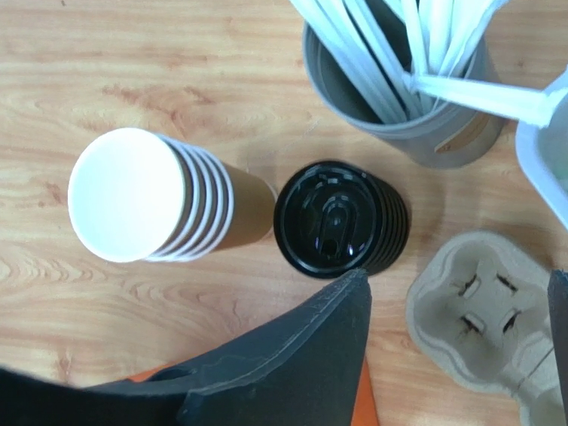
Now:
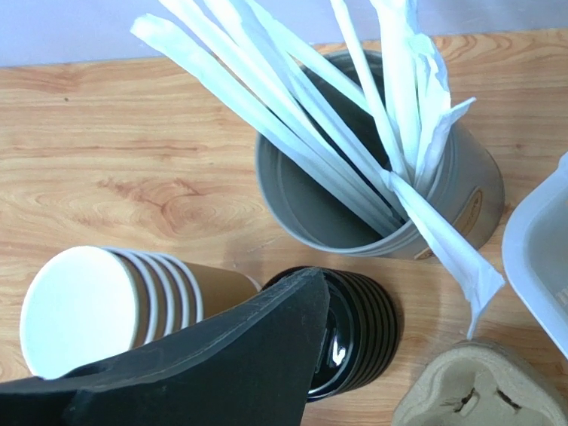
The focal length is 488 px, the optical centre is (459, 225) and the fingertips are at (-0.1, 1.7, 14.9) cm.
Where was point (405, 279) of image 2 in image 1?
[414, 183]
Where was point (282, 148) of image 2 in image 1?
[323, 40]
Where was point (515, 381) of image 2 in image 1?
[518, 260]
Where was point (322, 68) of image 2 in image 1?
out of view
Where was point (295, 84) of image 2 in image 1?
out of view
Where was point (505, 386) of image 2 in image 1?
[507, 268]
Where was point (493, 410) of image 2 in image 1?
[493, 293]
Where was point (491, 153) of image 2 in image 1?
[497, 69]
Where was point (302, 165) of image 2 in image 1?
[337, 58]
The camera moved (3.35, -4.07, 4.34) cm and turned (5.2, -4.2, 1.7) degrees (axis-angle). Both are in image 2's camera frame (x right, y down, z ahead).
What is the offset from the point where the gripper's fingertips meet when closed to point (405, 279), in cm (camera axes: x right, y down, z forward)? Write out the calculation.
Match in image 1: (414, 183)
Lens distortion: small
Without the rotation = (414, 183) rotated by (-5.2, 4.2, -1.7) degrees = (449, 228)
Disparity in y = 228 − 279 = -51 px
Pixels from centre = 228 − 225 = 3 px
Depth = (focal length × move down − pixels from centre × move ahead) ÷ disparity = (488 × (-4.07) − 3 × 4.34) ÷ (-51) = (-1986.16 − 13.02) ÷ (-51) = -1999.18 ÷ (-51) = 39.2 cm
Right of the camera = (x − centre x) × depth ÷ focal length = (405 − 459) × 39.2 ÷ 488 = -4.3 cm
Down from the camera = (y − centre y) × depth ÷ focal length = (279 − 225) × 39.2 ÷ 488 = 4.3 cm
Offset = (right, down, depth) − fingertips = (-4.3, 4.3, 39.2) − (-0.1, 1.7, 14.9) = (-4.2, 2.6, 24.3) cm
Is that point where the fingertips would close? no
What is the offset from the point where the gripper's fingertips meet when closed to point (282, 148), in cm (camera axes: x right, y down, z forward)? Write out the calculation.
Match in image 1: (323, 40)
Lens distortion: small
Without the rotation = (323, 40) rotated by (-5.2, 4.2, -1.7) degrees = (360, 95)
Disparity in x = 360 − 282 = 78 px
Pixels from centre = 360 − 459 = -99 px
Depth = (focal length × move right − pixels from centre × move ahead) ÷ disparity = (488 × 3.35 − (-99) × 4.34) ÷ 78 = (1634.8 − (-429.66)) ÷ 78 = 2064.46 ÷ 78 = 26.5 cm
Right of the camera = (x − centre x) × depth ÷ focal length = (282 − 459) × 26.5 ÷ 488 = -9.6 cm
Down from the camera = (y − centre y) × depth ÷ focal length = (148 − 225) × 26.5 ÷ 488 = -4.2 cm
Offset = (right, down, depth) − fingertips = (-9.6, -4.2, 26.5) − (-0.1, 1.7, 14.9) = (-9.5, -5.9, 11.6) cm
Is that point where the fingertips would close? no
